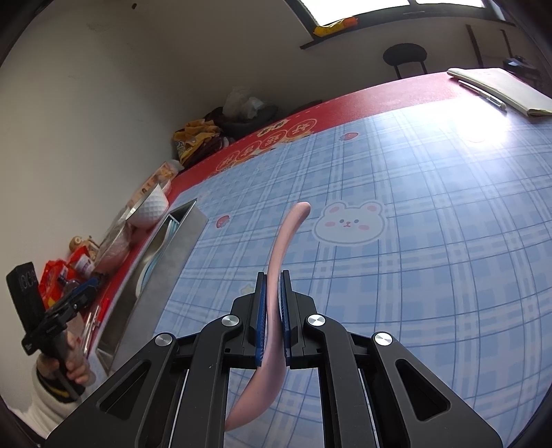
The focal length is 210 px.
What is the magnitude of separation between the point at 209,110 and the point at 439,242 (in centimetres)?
153.5

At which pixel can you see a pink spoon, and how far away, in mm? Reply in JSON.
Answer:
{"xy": [286, 234], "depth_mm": 133}

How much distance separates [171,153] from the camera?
1026mm

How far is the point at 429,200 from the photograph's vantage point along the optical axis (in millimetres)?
139

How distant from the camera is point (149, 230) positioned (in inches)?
21.30

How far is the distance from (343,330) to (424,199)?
137mm

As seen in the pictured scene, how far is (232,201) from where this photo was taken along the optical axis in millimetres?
333

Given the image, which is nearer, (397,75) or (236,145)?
(236,145)

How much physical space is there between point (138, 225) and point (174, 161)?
0.474 metres

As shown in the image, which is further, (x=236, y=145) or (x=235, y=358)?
(x=236, y=145)

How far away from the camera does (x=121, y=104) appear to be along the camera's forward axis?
2.493ft

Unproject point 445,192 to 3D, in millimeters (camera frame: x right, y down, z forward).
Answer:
(144, -31, 132)

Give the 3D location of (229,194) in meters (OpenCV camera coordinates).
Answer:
(-0.075, -0.061, 0.363)

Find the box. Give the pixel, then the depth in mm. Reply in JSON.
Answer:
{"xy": [151, 272], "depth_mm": 233}

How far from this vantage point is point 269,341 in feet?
0.303

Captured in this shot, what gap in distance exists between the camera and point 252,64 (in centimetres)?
97.6

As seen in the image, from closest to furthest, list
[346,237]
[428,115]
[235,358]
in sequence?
[235,358]
[346,237]
[428,115]

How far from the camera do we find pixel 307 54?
2.814 ft

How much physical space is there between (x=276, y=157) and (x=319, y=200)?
17.5cm
